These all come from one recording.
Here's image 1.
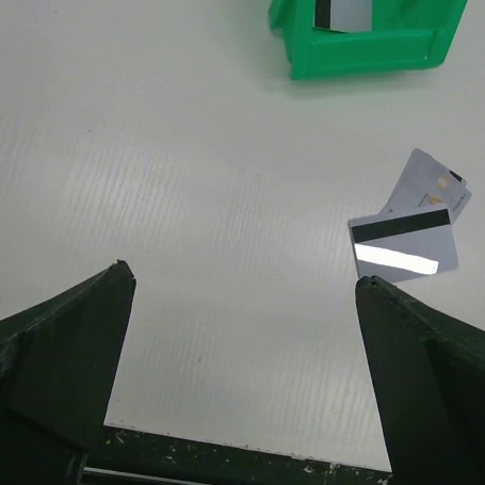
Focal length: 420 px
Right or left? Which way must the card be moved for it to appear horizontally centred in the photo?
left

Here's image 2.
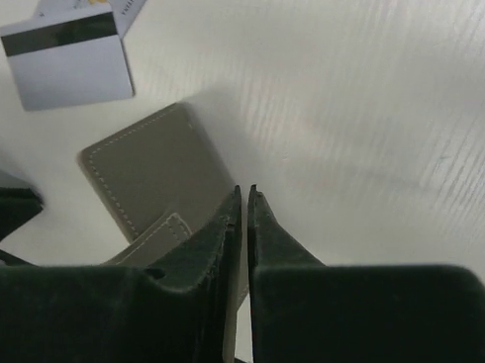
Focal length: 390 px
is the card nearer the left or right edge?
left

